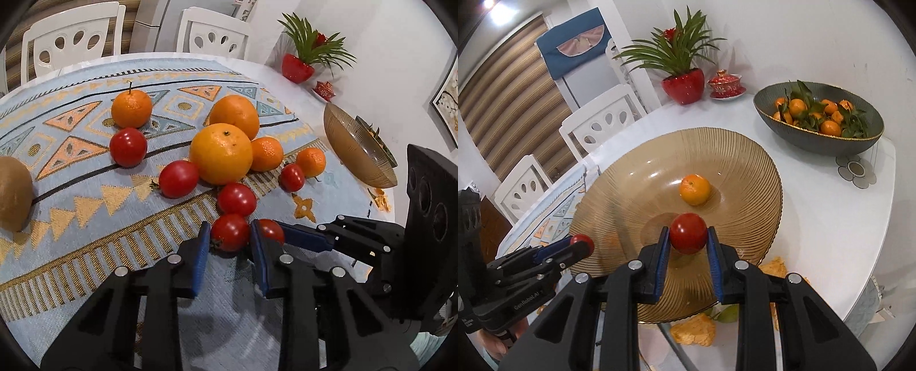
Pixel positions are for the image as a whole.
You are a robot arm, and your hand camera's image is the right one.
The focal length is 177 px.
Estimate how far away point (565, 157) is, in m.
1.553
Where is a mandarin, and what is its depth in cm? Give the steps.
Position in the image: (695, 189)
Edge pixels: (683, 178), (706, 202)
Size in the image = sqrt((706 - 683)^2 + (202 - 178)^2) = 33 px
Actual size ≈ 4.7 cm
Depth = focal length * actual size / size in the image = 177 * 4.7 / 33 = 25.2 cm
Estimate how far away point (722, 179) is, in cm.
25.0
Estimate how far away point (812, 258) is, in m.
0.149
